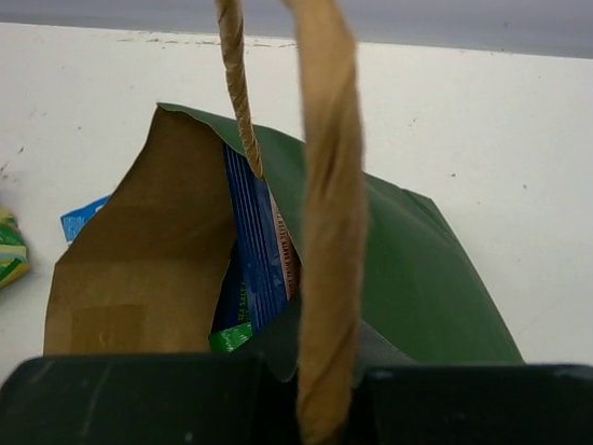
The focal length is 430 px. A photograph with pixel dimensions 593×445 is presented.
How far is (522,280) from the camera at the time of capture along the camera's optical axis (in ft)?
1.303

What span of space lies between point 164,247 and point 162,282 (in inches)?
0.98

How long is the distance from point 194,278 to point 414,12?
462 millimetres

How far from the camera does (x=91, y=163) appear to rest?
0.502 m

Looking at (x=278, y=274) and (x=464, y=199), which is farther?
(x=464, y=199)

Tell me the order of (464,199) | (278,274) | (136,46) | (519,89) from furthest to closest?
1. (136,46)
2. (519,89)
3. (464,199)
4. (278,274)

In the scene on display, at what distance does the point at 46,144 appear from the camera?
521mm

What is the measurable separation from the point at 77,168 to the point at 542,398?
548 millimetres

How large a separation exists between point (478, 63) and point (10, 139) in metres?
0.579

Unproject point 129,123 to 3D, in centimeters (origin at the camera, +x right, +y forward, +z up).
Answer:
(-20.0, 52.3, 11.9)

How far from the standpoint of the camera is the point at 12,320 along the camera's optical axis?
1.412ft

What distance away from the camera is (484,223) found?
0.425 metres

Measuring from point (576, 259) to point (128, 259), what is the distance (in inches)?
15.89

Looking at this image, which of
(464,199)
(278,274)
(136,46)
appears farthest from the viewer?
(136,46)

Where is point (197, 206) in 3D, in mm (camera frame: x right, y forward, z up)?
(-51, 225, 8)

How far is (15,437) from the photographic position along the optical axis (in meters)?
0.031

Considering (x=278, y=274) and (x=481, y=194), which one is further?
(x=481, y=194)

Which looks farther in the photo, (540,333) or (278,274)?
(540,333)

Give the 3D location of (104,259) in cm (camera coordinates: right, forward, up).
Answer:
(-10.1, 22.8, -1.9)

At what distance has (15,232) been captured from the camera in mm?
463

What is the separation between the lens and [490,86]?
497 mm

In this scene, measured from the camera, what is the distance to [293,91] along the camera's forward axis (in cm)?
52.0

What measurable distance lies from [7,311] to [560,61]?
2.237ft
